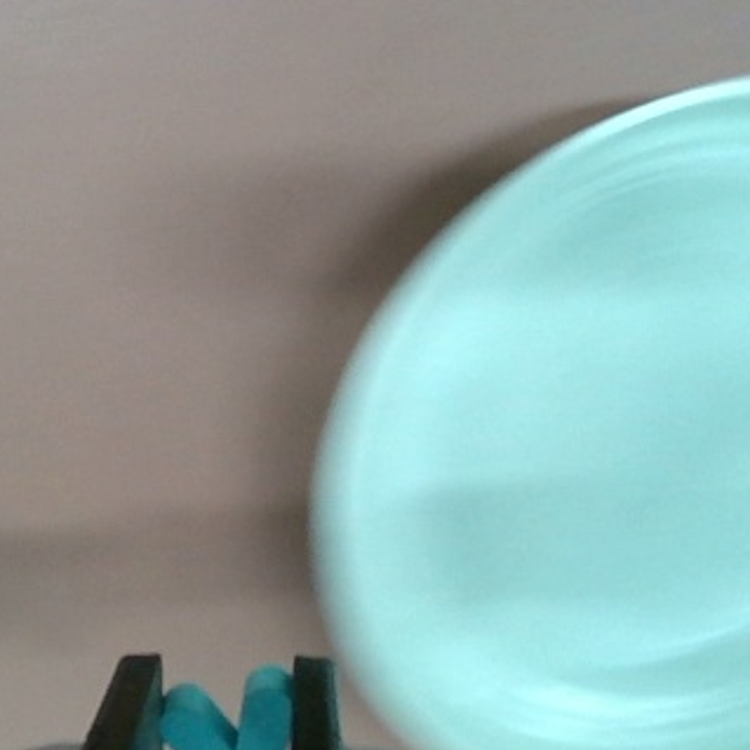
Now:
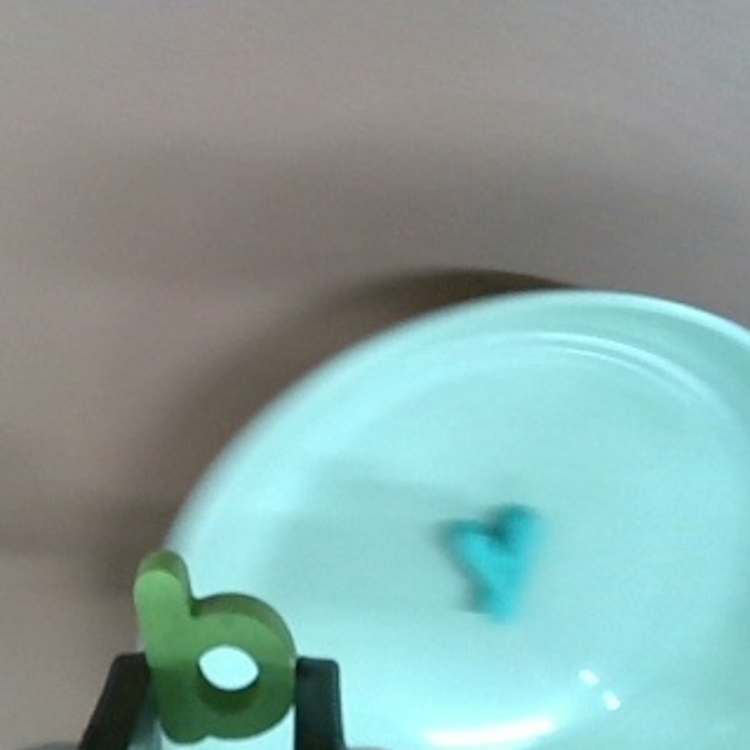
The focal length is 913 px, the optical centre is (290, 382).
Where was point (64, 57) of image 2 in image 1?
out of view
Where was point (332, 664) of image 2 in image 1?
on the gripper
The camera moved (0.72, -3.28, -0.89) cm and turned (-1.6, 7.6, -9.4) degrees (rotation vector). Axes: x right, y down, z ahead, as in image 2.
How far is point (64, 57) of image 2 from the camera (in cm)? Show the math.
Same point in image 1: out of view, so can't triangulate
Depth by eye ~ 19.8 cm
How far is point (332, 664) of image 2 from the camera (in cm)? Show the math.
Same point in image 1: it moves with the camera, so can't triangulate
Depth by eye ~ 15.4 cm
